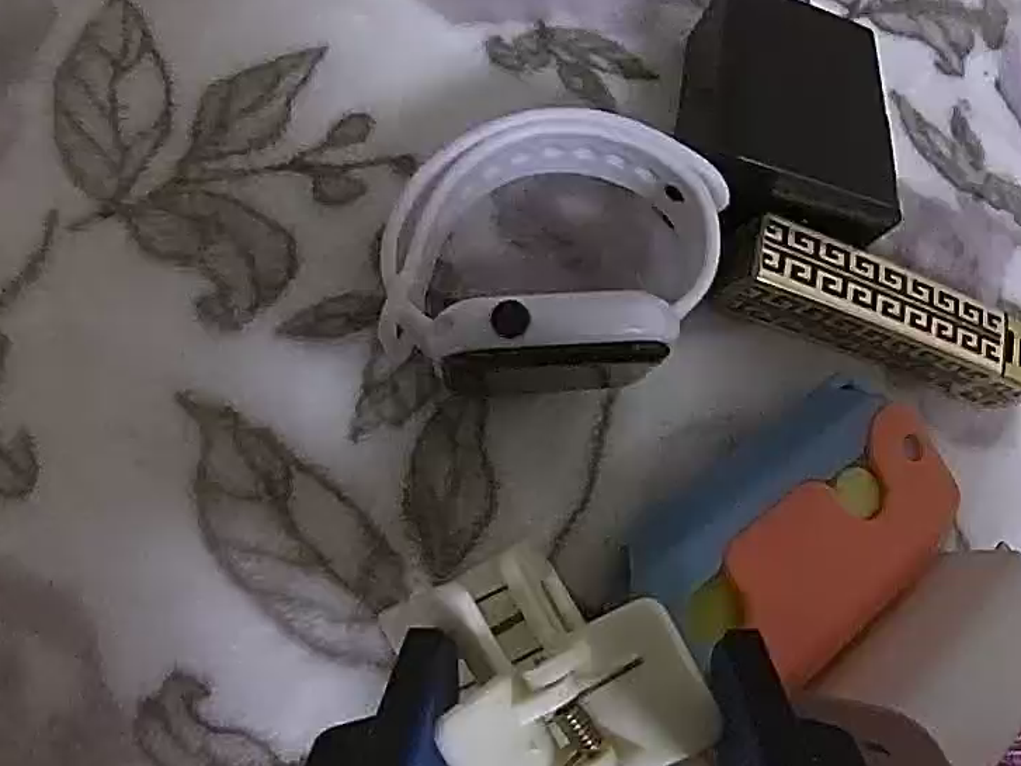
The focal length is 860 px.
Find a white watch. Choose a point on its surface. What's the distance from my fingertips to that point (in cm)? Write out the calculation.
Where the fingertips would meet: pixel (573, 658), depth ≈ 13.1 cm
White watch: pixel (520, 339), depth ≈ 12.3 cm
Ahead = object depth − fingertip depth = 12.3 − 13.1 = -0.8 cm
Right of the fingertips ≈ -0.8 cm
Down from the fingertips ≈ -4.8 cm
Straight-line distance = √(ahead² + right² + down²) = √((-0.8)² + (-0.8)² + (-4.8)²) = 4.9 cm
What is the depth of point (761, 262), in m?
0.151
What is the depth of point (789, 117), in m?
0.149
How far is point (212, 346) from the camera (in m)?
0.139
